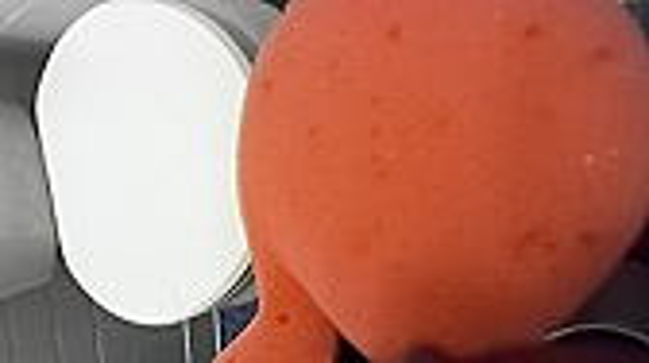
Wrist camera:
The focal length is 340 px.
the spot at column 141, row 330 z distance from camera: 93cm
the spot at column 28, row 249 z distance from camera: 57cm
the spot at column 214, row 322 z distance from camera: 108cm
